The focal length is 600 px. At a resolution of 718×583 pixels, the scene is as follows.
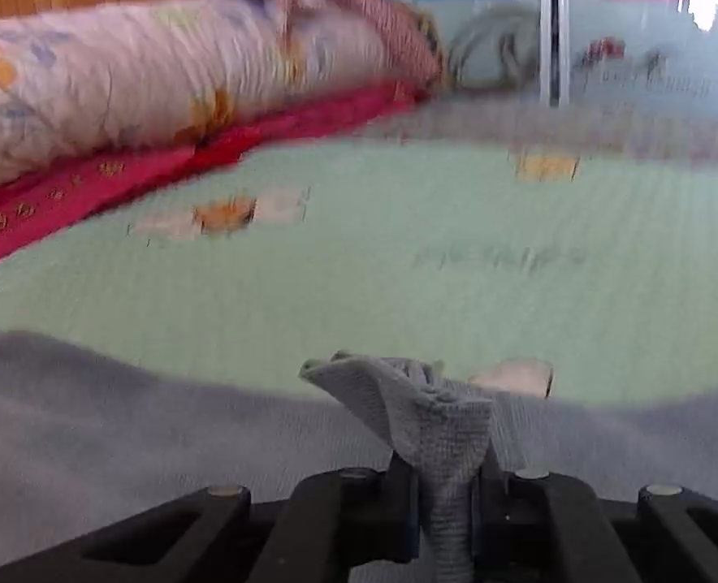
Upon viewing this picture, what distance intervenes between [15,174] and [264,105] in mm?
449

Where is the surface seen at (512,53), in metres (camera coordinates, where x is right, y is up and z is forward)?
(0.547, 0.884, 2.077)

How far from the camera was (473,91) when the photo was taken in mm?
2218

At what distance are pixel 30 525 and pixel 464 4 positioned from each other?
2.30 metres

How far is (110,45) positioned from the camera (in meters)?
0.65

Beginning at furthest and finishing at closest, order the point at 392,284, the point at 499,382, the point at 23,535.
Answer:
the point at 392,284
the point at 499,382
the point at 23,535

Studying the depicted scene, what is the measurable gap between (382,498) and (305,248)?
36.7cm

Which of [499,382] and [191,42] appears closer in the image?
[499,382]

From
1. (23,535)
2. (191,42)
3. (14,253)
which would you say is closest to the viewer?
(23,535)

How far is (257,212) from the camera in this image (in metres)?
0.56

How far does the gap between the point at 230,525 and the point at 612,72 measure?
2.22 meters

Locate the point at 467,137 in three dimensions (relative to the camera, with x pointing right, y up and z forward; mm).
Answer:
(162, 237, 901)

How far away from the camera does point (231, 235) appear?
1.632ft

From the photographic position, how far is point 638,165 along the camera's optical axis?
25.65 inches

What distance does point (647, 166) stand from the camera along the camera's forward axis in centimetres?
64.8

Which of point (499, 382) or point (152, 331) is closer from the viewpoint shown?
point (499, 382)

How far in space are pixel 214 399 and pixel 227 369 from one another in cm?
9.3

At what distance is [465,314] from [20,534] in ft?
0.82

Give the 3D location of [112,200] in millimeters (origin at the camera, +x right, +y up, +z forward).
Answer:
(-278, 101, 636)

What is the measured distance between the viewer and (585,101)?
201.7 centimetres

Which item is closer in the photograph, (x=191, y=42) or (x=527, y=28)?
(x=191, y=42)

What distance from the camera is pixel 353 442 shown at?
0.18 metres

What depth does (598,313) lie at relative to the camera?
12.40 inches
